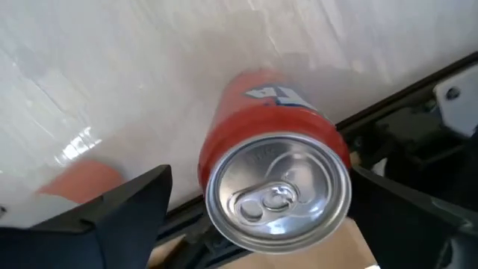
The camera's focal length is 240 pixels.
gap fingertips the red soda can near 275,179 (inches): 0.8
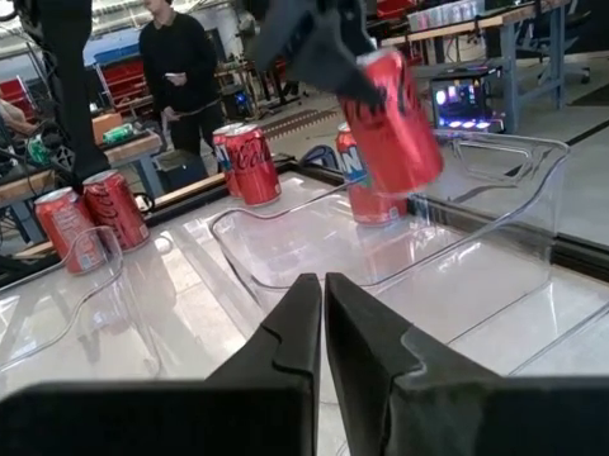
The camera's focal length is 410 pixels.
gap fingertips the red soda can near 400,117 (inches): 10.8
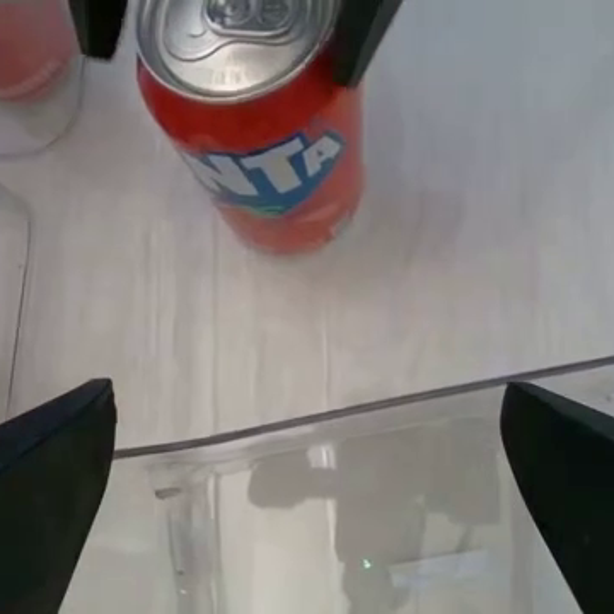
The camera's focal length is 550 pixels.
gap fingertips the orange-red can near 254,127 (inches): 2.9
